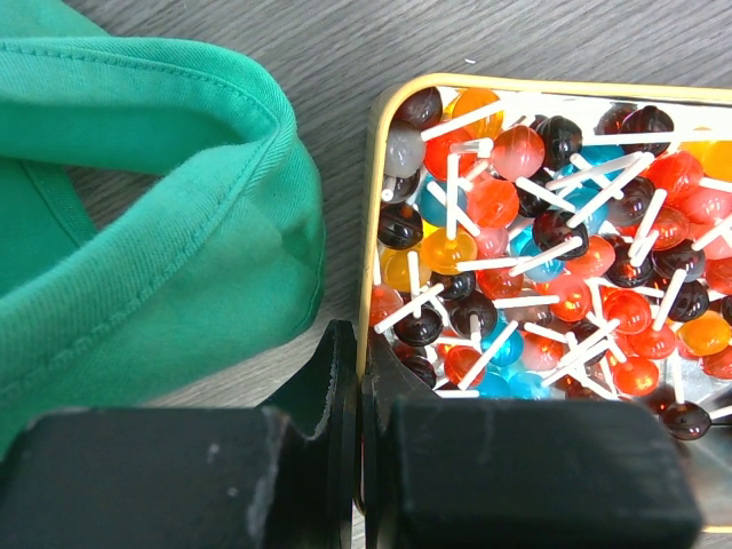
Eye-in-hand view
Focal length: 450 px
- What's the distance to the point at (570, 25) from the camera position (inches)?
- 5.1 in
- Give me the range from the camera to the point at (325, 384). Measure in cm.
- 9.0 cm
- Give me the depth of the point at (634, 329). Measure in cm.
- 14.6 cm
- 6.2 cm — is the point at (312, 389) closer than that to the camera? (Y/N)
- N
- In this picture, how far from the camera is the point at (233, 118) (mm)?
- 103 mm
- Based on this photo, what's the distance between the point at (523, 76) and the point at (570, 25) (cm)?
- 1.8 cm
